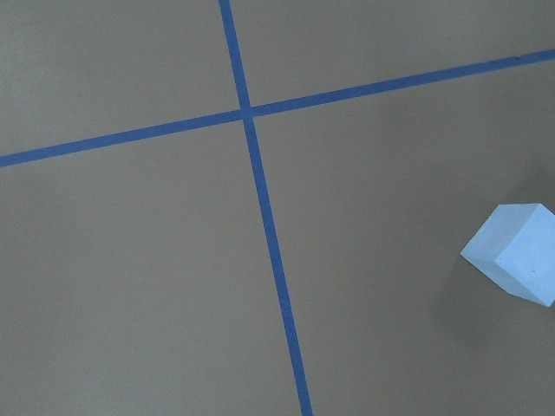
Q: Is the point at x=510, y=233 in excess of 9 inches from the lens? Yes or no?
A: yes
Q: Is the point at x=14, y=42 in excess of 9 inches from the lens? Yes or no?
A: yes
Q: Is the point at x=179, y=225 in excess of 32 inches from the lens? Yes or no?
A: no
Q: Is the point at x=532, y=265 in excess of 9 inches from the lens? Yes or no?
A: yes
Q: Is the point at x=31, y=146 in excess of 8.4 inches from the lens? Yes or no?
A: yes
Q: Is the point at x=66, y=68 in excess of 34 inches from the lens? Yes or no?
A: no
